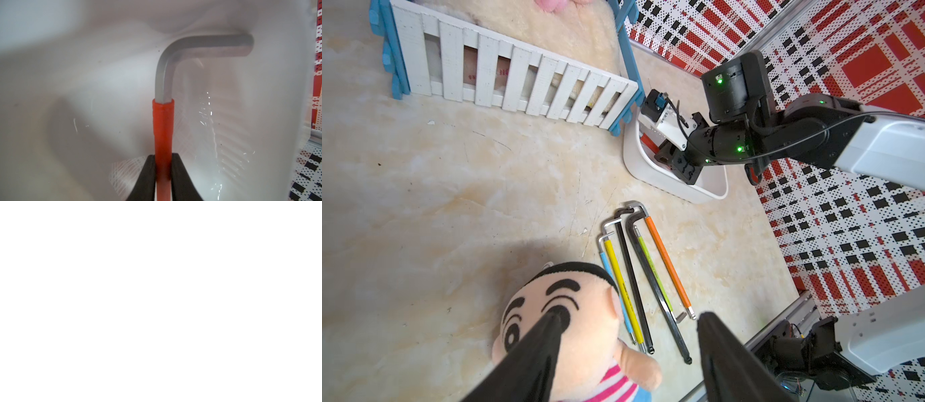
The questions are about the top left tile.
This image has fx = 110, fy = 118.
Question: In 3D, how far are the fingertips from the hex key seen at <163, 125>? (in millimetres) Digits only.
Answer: 42

